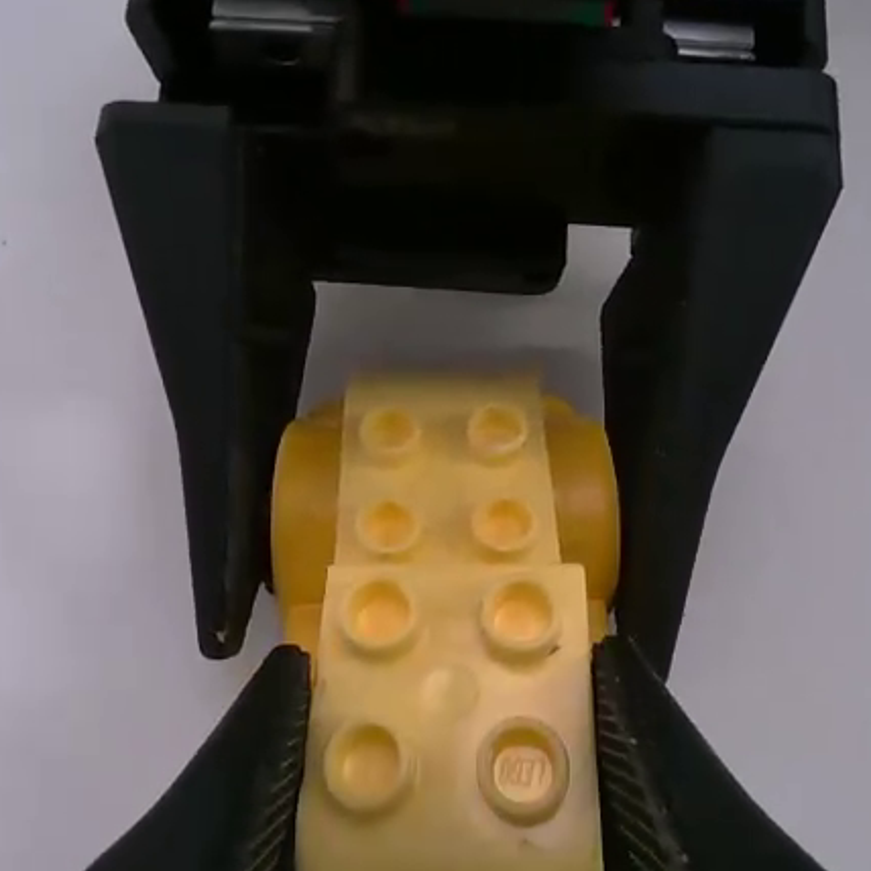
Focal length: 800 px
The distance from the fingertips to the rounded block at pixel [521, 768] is 1.4 cm.
